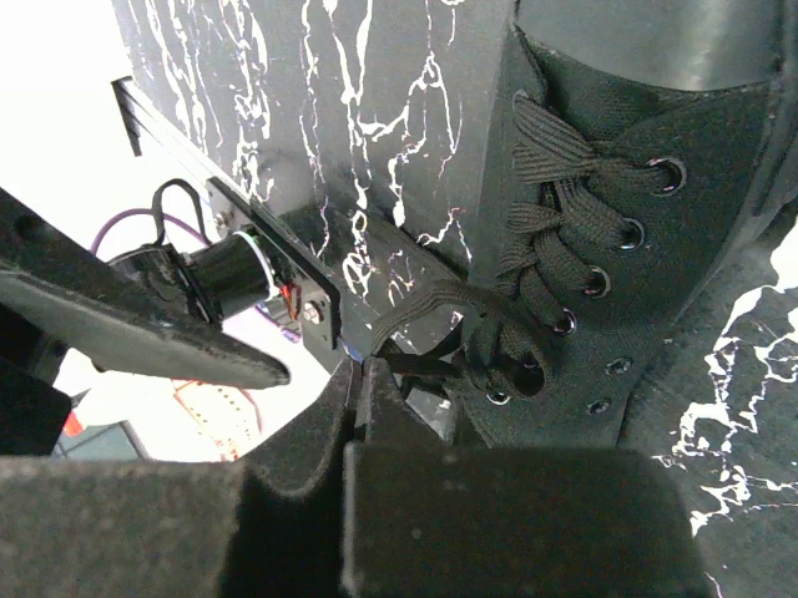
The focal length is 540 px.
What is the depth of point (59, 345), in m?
0.177
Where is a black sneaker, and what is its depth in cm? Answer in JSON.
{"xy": [667, 106], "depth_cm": 11.6}
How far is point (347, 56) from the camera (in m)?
0.264
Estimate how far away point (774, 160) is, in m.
0.119
